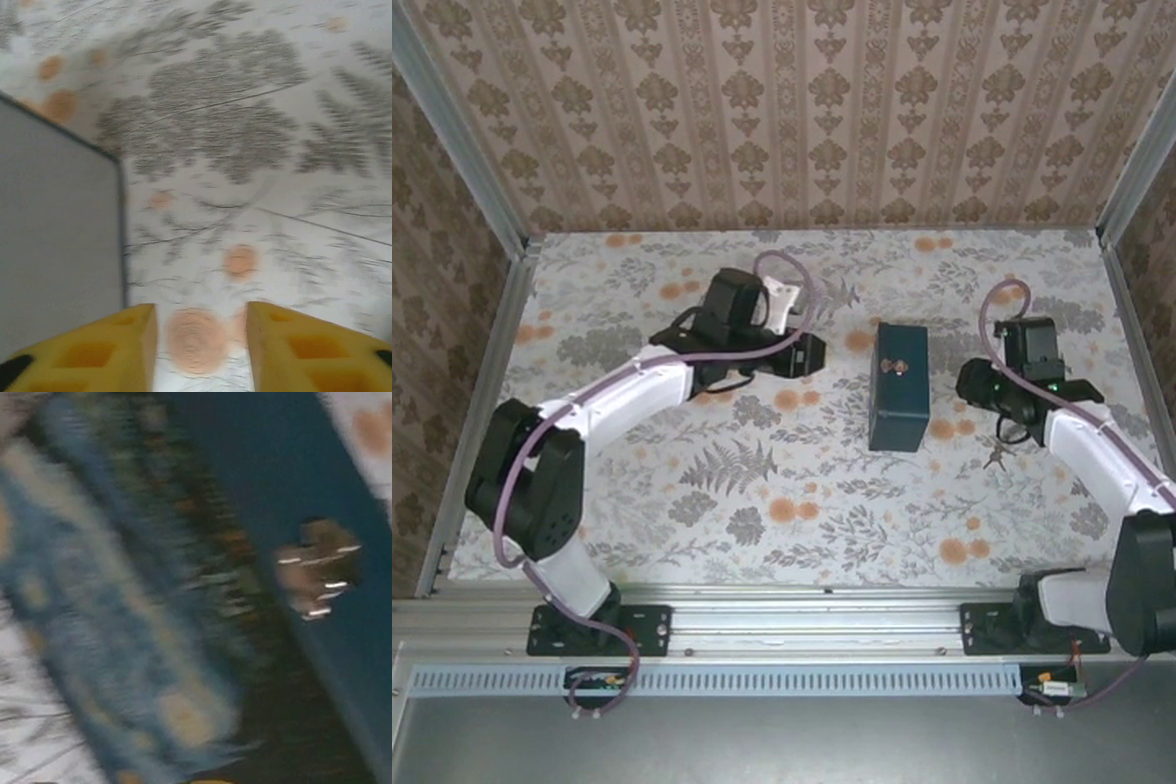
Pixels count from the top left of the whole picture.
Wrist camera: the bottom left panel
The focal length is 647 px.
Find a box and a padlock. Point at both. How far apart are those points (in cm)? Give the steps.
Box: pixel (214, 556), depth ≈ 18.0 cm
Padlock: pixel (316, 571), depth ≈ 18.0 cm
Gap in the image plane ≈ 2.9 cm
Depth gap = 18.0 - 18.0 = 0.0 cm
Total distance = sqrt(gap in the image plane^2 + depth gap^2) = sqrt(2.9^2 + 0.0^2) = 2.9 cm
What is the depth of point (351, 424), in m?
0.46
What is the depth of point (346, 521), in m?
0.20
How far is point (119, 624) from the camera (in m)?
0.22
